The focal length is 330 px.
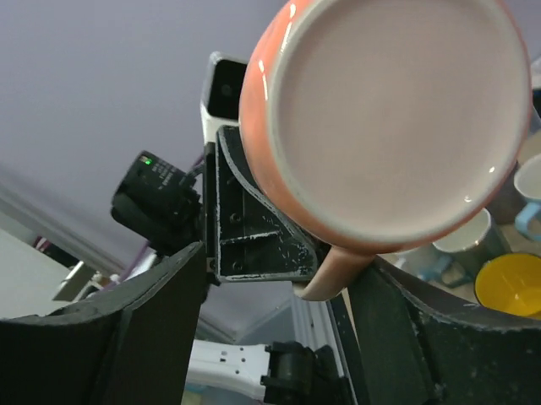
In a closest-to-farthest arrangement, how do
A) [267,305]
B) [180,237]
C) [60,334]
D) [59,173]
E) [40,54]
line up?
[60,334], [180,237], [40,54], [59,173], [267,305]

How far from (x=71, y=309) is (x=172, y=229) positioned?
229mm

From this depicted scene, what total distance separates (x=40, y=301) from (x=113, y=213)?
247.8cm

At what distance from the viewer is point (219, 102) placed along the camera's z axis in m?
0.232

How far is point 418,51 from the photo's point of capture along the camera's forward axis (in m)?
0.088

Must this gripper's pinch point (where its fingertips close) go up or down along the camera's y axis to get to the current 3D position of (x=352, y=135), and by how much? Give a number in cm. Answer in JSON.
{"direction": "up", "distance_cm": 3.8}

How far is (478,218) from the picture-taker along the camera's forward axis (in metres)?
0.443

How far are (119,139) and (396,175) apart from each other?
0.629 m

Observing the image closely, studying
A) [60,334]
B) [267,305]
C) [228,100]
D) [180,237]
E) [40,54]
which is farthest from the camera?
[267,305]

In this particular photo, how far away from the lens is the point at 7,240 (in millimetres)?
2451

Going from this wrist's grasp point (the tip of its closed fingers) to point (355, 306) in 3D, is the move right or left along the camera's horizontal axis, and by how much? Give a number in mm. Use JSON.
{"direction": "right", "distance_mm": 31}

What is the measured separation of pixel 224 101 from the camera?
23.3 centimetres

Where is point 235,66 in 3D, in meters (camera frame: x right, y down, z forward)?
(-0.029, -0.097, 0.226)

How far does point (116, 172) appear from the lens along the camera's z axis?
64.6 cm

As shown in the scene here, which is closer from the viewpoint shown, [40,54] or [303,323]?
[40,54]

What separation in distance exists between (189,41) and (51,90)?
260 mm

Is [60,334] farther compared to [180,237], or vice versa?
[180,237]

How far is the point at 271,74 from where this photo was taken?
0.269 feet

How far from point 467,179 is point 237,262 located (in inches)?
5.43

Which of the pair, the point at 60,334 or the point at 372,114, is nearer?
the point at 60,334

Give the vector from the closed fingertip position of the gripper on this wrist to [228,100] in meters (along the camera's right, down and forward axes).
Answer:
(-0.033, -0.093, 0.084)

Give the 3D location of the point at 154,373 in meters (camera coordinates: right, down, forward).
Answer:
(-0.033, 0.044, 0.087)

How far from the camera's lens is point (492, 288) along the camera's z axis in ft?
1.378

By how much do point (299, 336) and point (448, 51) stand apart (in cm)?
68.8

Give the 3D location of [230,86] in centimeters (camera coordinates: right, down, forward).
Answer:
(-3.3, -8.4, 23.0)

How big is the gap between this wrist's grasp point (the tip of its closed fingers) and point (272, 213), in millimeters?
38

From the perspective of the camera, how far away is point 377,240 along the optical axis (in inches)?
3.76
